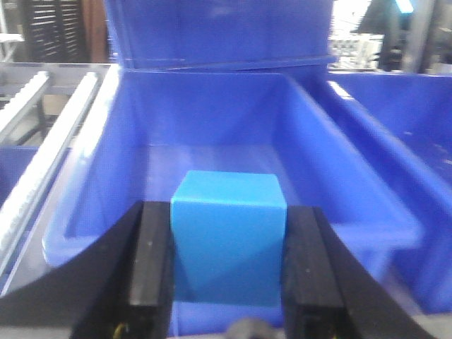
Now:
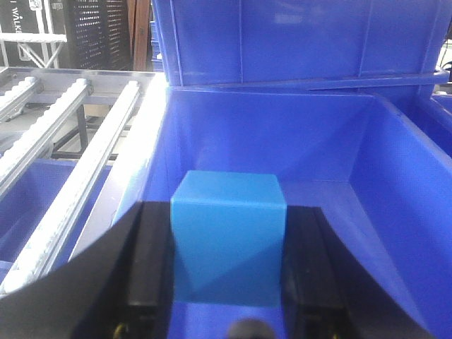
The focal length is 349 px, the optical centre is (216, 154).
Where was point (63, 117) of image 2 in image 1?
[28, 104]
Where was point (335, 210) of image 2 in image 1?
[258, 163]
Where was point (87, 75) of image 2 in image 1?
[48, 67]
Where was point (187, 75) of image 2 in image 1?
[136, 60]
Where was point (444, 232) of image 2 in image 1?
[320, 162]
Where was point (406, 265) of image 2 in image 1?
[302, 192]
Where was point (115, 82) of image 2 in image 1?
[75, 73]
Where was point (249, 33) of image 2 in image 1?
[184, 25]
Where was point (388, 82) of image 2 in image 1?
[294, 63]
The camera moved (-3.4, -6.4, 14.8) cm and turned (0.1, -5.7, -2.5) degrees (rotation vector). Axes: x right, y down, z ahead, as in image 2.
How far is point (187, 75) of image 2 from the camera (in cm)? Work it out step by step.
Same point in image 1: (136, 60)
Lens distortion: small
Corrected for the turn = (136, 60) rotated by (-0.1, 5.7, 2.5) degrees = (176, 60)
Disparity in y = 60 − 75 = -15 px
Pixels from centre = 60 − 154 = -94 px
Depth = (focal length × move down − pixels from centre × move ahead) ÷ disparity = (349 × (-6.4) − (-94) × 14.8) ÷ (-15) = (-2233.6 − (-1391.2)) ÷ (-15) = -842.4 ÷ (-15) = 56.2 cm
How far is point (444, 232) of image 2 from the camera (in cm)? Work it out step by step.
Same point in image 1: (320, 162)
Lens distortion: small
Corrected for the turn = (320, 162) rotated by (-0.1, 5.7, 2.5) degrees = (359, 168)
Disparity in x = 359 − 444 = -85 px
Pixels from centre = 359 − 216 = 143 px
Depth = (focal length × move right − pixels from centre × move ahead) ÷ disparity = (349 × (-3.4) − 143 × 14.8) ÷ (-85) = (-1186.6 − 2116.4) ÷ (-85) = -3303 ÷ (-85) = 38.9 cm
